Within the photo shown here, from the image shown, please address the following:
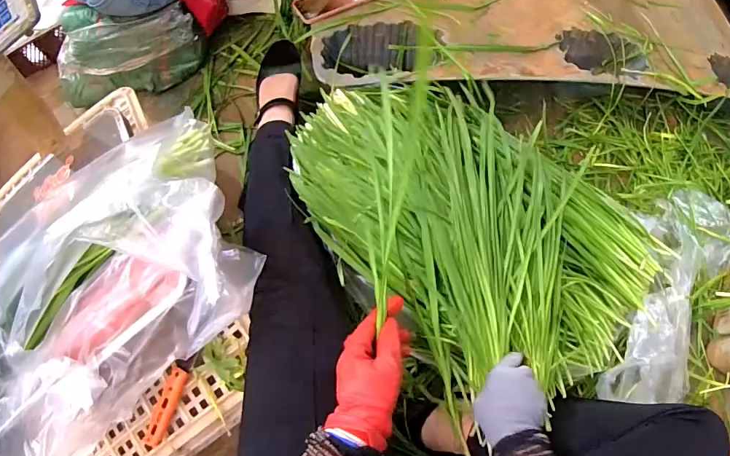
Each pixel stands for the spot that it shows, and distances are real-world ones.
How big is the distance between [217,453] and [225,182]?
0.474 meters

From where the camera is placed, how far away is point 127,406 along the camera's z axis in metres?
0.393

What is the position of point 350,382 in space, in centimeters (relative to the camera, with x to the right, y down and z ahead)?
(-1.7, 15.0, 42.1)

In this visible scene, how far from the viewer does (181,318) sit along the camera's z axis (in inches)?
18.72

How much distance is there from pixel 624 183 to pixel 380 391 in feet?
2.327

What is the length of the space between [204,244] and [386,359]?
0.684 feet

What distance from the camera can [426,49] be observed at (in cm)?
78.1

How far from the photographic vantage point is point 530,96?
2.985 feet

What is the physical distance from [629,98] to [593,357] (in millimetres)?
642

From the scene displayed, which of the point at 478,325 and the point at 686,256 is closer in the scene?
the point at 478,325

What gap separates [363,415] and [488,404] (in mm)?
154

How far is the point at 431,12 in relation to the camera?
0.806 m

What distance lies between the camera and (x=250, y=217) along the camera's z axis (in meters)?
0.653

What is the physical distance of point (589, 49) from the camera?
2.738 feet

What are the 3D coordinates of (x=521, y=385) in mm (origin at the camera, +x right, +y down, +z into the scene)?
(173, 177, 457)

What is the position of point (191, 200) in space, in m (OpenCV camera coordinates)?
(-0.150, -0.026, 0.365)

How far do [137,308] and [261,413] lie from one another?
0.608 feet

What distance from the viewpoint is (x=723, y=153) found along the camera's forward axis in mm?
838

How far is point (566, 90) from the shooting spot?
0.866 metres
